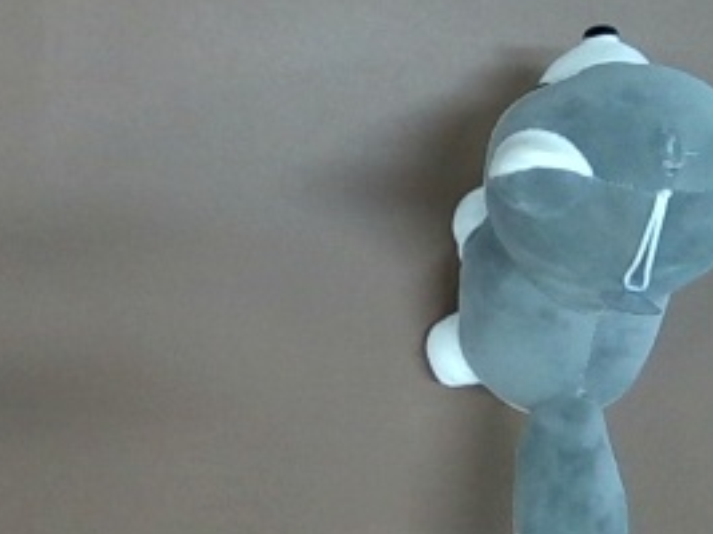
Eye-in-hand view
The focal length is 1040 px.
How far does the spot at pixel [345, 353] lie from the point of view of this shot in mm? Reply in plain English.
In this image, the depth of the spot at pixel [345, 353] is roughly 594 mm.
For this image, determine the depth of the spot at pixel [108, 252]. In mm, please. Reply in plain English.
The camera sees the spot at pixel [108, 252] at a depth of 566 mm.
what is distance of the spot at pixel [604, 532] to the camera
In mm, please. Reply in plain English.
The camera sees the spot at pixel [604, 532] at a depth of 512 mm.
